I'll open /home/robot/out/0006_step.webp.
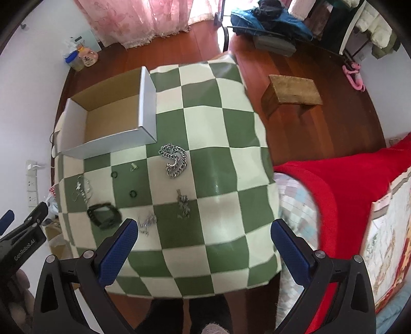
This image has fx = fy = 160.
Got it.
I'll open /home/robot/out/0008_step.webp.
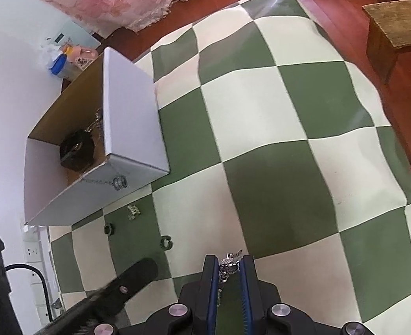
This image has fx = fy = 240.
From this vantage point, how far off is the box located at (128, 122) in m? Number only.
0.187
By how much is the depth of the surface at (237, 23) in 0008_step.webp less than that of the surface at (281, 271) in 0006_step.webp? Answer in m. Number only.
0.065
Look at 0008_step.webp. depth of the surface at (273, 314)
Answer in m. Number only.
0.066
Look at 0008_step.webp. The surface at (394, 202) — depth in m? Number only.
0.157
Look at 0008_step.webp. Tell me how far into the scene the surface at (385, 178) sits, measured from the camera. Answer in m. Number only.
0.164
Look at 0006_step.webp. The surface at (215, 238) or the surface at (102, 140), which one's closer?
surface at (102, 140)
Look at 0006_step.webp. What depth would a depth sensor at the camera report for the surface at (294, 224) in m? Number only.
0.294
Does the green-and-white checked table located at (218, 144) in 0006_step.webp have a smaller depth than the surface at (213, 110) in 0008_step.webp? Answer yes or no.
no
